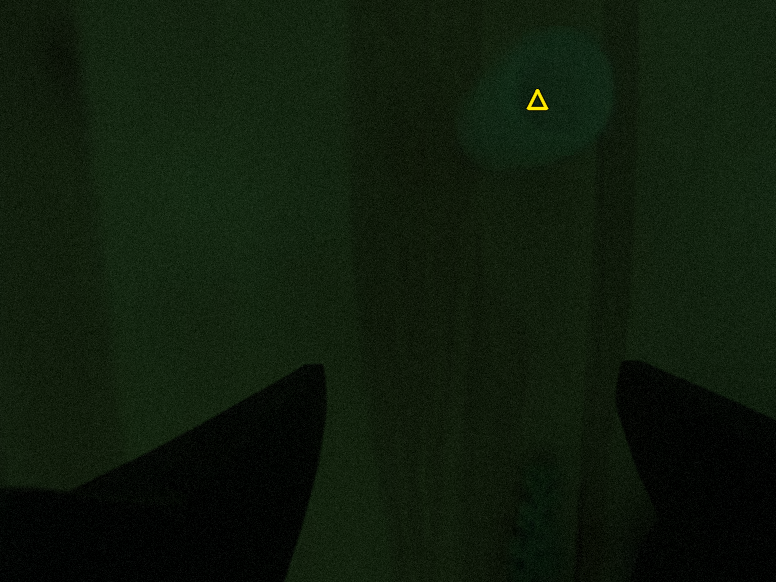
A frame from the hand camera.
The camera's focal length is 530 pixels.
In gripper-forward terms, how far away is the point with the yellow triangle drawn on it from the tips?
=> 4.0 centimetres.
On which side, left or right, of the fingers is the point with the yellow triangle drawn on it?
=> Right.
